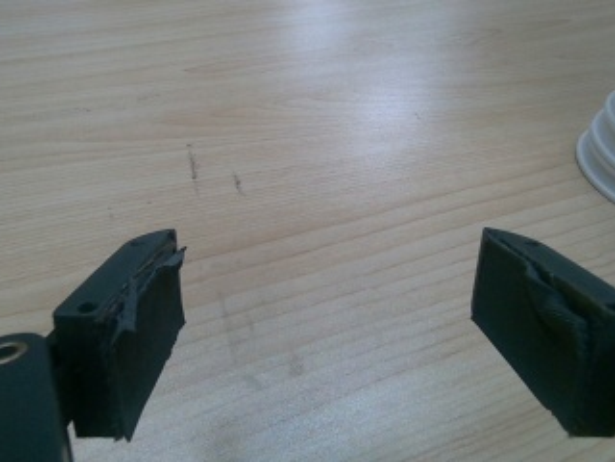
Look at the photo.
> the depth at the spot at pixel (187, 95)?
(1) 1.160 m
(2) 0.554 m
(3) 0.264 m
3
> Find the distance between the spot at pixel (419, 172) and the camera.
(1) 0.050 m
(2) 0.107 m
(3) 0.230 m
3
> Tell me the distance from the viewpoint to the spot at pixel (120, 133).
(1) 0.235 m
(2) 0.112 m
1
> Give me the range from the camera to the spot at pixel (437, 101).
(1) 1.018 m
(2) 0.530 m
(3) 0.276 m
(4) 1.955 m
3
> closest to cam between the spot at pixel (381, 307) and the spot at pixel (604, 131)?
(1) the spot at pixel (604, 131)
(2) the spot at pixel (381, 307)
2
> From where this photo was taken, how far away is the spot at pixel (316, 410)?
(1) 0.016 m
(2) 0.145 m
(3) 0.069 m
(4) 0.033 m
2
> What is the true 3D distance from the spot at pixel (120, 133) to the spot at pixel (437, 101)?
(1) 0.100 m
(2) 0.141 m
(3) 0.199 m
3
